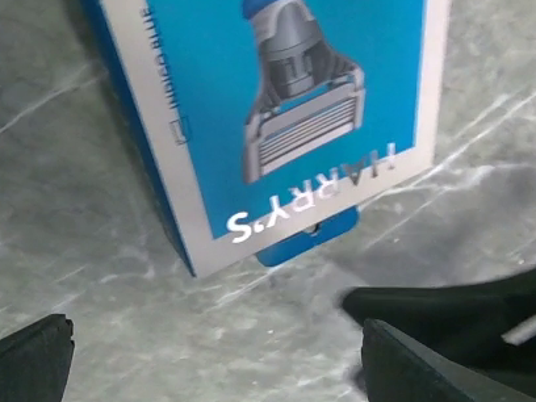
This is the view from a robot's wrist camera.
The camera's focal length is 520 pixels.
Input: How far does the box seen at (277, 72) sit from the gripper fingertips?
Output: Looks like 80 millimetres.
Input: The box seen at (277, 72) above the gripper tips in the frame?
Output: Yes.
